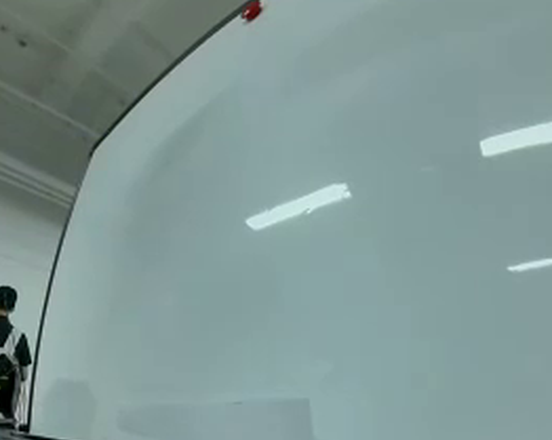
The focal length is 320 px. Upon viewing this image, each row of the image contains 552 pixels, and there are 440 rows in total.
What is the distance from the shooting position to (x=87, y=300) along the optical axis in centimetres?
34.8

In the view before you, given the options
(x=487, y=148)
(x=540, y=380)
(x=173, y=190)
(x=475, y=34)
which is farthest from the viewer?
(x=173, y=190)

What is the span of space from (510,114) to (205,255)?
7.49 inches

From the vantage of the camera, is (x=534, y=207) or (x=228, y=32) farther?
(x=228, y=32)

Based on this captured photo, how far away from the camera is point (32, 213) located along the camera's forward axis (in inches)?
110.93

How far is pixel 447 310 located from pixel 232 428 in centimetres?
12.1

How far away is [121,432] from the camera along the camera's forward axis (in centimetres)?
20.5

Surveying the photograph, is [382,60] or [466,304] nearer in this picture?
[466,304]

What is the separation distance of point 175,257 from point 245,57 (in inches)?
8.22

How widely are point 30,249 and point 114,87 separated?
5.559 feet

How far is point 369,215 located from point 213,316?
10.8cm

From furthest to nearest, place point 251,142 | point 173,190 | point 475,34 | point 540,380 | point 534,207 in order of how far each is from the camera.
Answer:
point 173,190
point 251,142
point 475,34
point 534,207
point 540,380

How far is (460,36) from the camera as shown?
0.157m

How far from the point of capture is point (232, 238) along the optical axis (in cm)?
20.2

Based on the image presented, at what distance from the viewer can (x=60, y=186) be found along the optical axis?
107.71 inches

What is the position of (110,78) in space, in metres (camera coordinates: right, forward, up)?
(-1.526, 2.857, 1.357)

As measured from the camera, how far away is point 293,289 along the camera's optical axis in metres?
0.153

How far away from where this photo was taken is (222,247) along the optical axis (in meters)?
0.206

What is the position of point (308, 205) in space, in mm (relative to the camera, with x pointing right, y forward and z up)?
(17, 172, 8)

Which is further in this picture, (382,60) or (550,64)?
(382,60)

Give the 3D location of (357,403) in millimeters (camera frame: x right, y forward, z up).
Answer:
(31, 107, -71)

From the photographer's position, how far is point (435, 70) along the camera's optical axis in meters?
0.157

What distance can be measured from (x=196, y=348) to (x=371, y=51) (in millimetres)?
217
